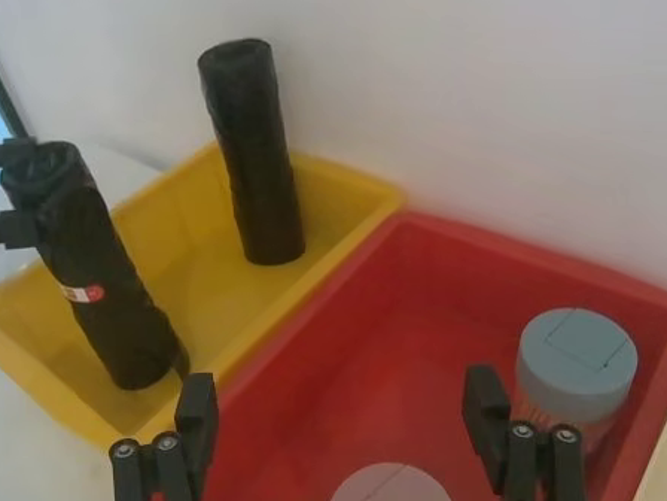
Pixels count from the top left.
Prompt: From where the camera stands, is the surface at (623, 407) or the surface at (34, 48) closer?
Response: The surface at (623, 407)

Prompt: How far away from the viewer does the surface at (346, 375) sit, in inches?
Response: 14.3 inches

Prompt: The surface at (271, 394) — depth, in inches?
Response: 11.9 inches

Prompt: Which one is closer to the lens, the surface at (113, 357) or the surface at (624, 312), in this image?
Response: The surface at (624, 312)

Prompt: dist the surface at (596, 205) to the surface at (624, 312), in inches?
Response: 2.3 inches

